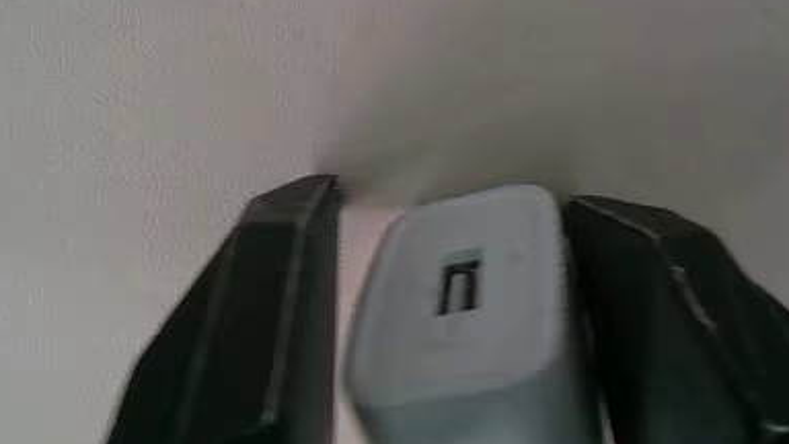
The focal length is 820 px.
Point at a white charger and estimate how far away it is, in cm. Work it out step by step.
Position in the image: (469, 356)
Edge pixels: (364, 434), (597, 384)
Apparent size = √((597 - 364)² + (434 - 384)²) = 238 px
Real size ≈ 2.5 cm
Depth = focal length · real size / apparent size = 820 · 2.5 / 238 = 8.6 cm
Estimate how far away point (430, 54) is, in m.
0.096
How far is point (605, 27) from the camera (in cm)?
9.3
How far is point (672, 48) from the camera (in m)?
0.093
